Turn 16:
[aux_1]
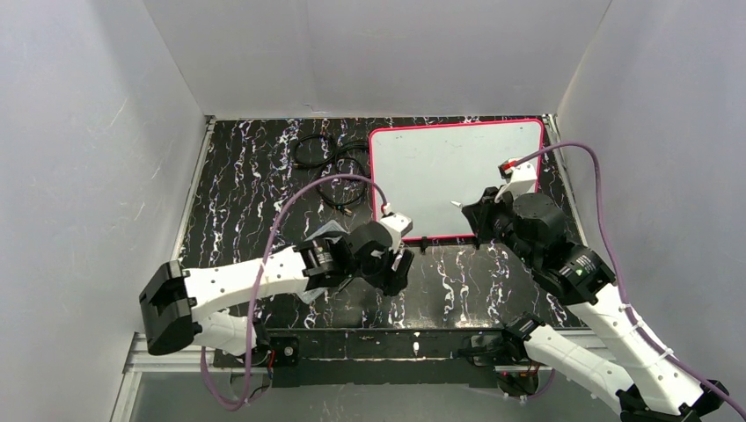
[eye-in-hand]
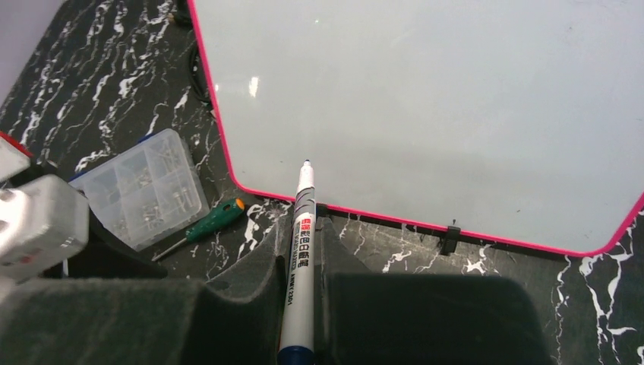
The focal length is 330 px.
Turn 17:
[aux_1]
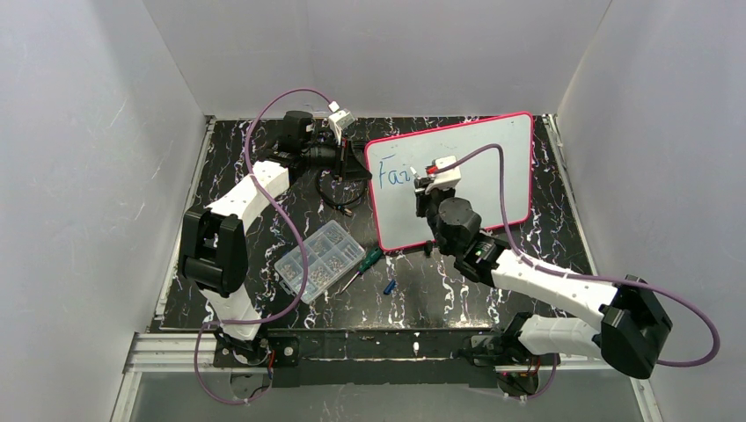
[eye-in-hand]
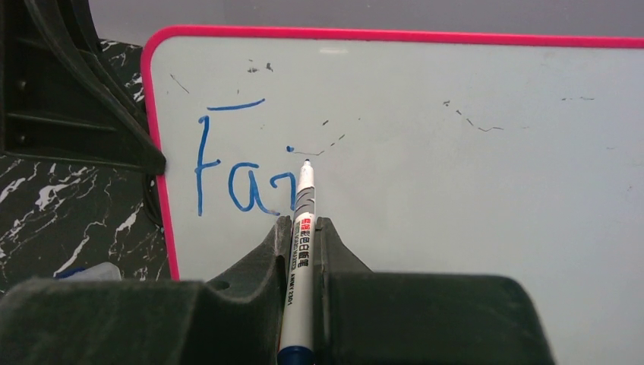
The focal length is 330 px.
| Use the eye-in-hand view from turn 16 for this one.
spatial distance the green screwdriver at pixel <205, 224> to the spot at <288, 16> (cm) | 27.9 |
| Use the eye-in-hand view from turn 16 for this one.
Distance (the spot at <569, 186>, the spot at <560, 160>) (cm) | 3.0 |
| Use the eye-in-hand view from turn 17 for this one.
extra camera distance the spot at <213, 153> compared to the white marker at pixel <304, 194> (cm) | 5.1 |
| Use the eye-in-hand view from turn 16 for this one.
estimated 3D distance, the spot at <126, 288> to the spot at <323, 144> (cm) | 31.6 |
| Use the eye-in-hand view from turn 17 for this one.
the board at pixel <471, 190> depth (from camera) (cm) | 21.6 |
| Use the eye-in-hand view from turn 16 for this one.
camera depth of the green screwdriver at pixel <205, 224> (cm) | 43.0 |
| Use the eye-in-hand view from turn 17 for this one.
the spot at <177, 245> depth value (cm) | 22.9 |
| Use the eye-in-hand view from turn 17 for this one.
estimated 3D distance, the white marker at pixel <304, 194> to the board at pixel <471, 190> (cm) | 12.1 |
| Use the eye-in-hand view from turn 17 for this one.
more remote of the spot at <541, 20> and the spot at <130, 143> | spot at <541, 20> |
